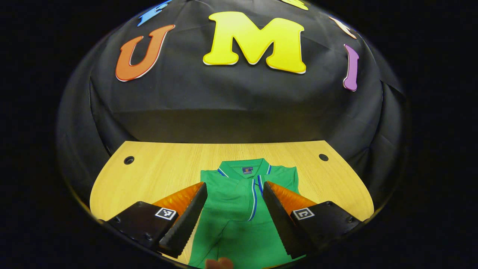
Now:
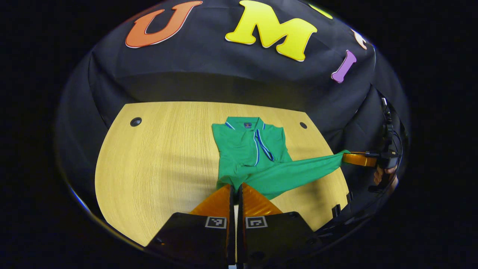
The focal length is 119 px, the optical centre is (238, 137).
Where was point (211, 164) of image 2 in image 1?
hidden
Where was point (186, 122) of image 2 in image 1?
[175, 166]
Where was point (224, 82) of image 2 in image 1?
[214, 117]
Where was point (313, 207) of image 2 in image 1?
out of view
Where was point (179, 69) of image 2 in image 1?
[162, 105]
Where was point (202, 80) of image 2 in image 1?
[188, 118]
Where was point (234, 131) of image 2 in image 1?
[227, 179]
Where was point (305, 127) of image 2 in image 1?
[326, 159]
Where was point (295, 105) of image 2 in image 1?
[310, 134]
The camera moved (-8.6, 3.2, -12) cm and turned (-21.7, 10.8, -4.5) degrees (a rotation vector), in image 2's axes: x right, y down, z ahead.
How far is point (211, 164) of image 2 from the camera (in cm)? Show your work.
Same point in image 1: hidden, so can't triangulate
Depth by eye ≈ 37.0 cm
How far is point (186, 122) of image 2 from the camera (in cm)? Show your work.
Same point in image 1: (175, 166)
Lens distortion: too large to triangulate
Depth by eye ≈ 46.7 cm
